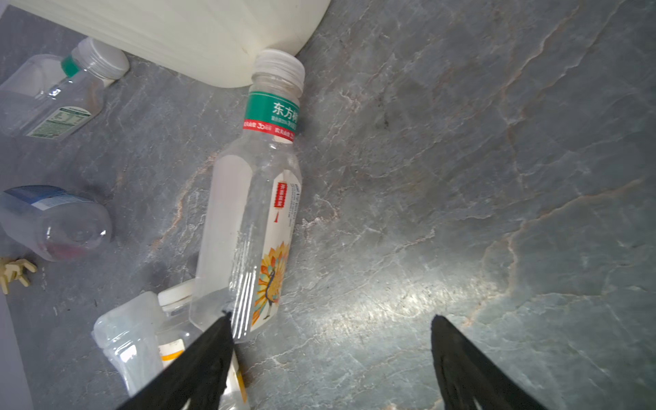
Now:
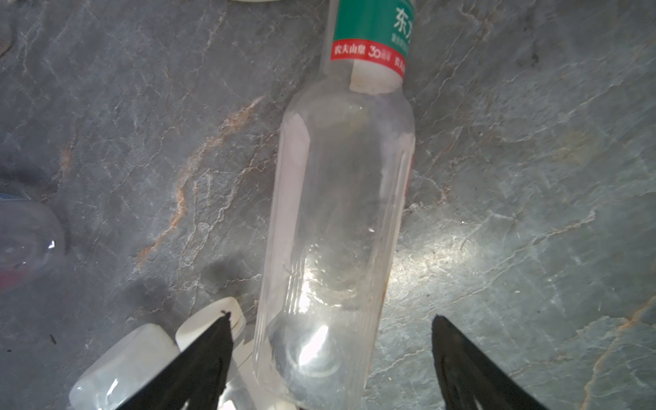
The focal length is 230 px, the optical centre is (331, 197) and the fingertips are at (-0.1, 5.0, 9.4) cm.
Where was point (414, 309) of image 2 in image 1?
[319, 297]
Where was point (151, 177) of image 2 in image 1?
[164, 191]
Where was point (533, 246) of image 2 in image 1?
[395, 253]
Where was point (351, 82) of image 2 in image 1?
[248, 141]
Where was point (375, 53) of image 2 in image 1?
[261, 126]
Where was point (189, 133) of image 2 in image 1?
[188, 164]
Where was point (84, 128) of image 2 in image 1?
[132, 159]
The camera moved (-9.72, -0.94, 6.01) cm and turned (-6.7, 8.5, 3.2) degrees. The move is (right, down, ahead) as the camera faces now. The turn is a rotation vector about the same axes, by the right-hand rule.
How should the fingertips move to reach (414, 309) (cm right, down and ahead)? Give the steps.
In image 1: (319, 297)
Lens distortion: small
With the camera's turn undone = (319, 297) rotated by (6.7, -8.5, -3.2) degrees = (290, 269)
Disparity in x = 290 - 414 = -124 px
Pixels from centre = 290 - 331 = -41 px
Depth = (focal length · move right - pixels from centre · move ahead) / disparity = (230 · (-9.72) - (-41) · 6.01) / (-124) = (-2235.6 - (-246.41)) / (-124) = -1989.19 / (-124) = 16.0 cm
Right of the camera ≈ 5.8 cm
Down from the camera ≈ 7.3 cm
Offset = (right, down, depth) - fingertips = (5.8, 7.3, 16.0) - (-0.1, 5.0, 9.4) = (5.9, 2.3, 6.6) cm
Between the fingers? no
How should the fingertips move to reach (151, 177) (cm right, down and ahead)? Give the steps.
In image 1: (164, 191)
Lens distortion: small
With the camera's turn undone = (164, 191) rotated by (6.7, -8.5, -3.2) degrees = (102, 173)
Disparity in x = 102 - 151 = -49 px
Pixels from centre = 102 - 331 = -229 px
Depth = (focal length · move right - pixels from centre · move ahead) / disparity = (230 · (-9.72) - (-229) · 6.01) / (-49) = (-2235.6 - (-1376.29)) / (-49) = -859.31 / (-49) = 17.5 cm
Right of the camera ≈ -13.8 cm
Down from the camera ≈ -1.4 cm
Offset = (right, down, depth) - fingertips = (-13.8, -1.4, 17.5) - (-0.1, 5.0, 9.4) = (-13.7, -6.4, 8.1) cm
Between the fingers? no
